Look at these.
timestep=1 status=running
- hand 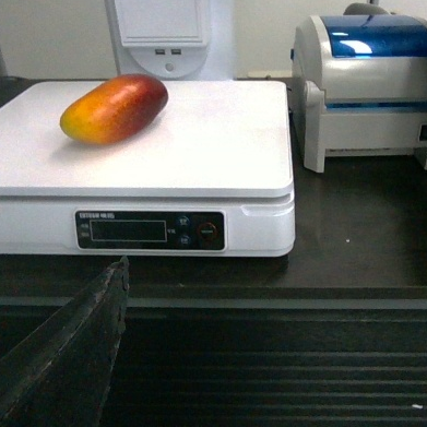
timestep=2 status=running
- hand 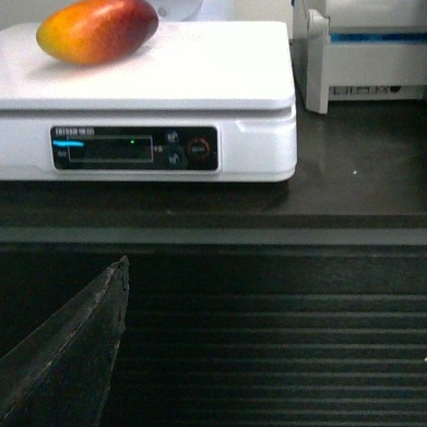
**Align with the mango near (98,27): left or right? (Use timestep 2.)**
left

